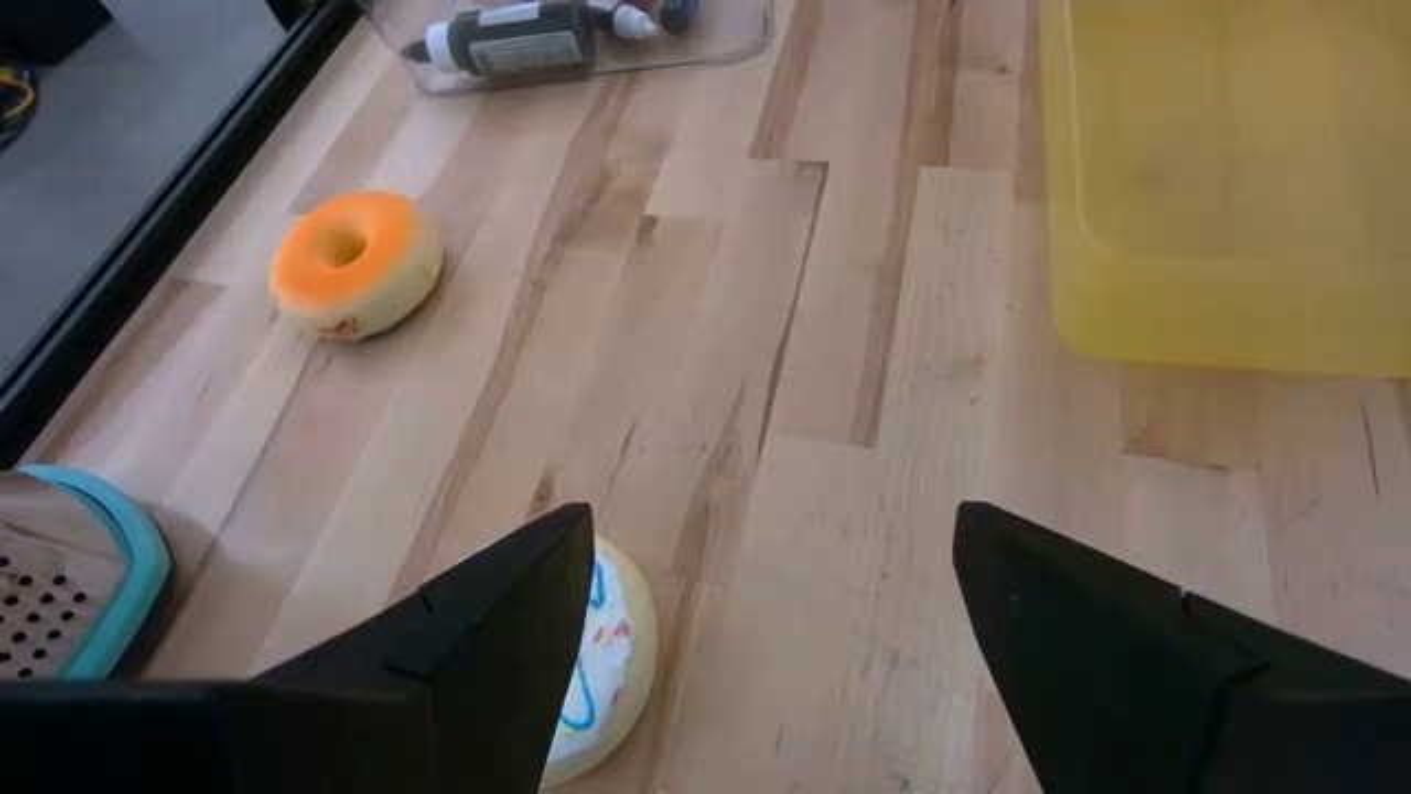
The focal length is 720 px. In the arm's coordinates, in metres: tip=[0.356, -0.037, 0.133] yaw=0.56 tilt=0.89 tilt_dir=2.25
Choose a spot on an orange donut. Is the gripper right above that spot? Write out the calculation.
Orange donut: pixel (353, 261)
Going straight down, the gripper lands at: (813, 688)
Error right in the picture ≈ -0.202 m
Error up in the picture ≈ 0.190 m
Picture right, in the arm's axes = (cos(yaw), sin(yaw)) = (cos(0.56), sin(0.56)) = (0.847, 0.531)
Picture up, in the arm's axes = (-sin(yaw), cos(yaw)) = (-0.531, 0.847)
Move = error right · picture right + error up · picture up = -0.202 · (0.847, 0.531) + 0.190 · (-0.531, 0.847) = (-0.272, 0.054) m
Goal = tip + move = (0.356, -0.037) + (-0.272, 0.054) = (0.084, 0.017) m
Distance to move = √((-0.272)² + 0.054²) = 0.277 m
Lined up (within 0.02 m)? 0.277 ≥ 0.02, so no
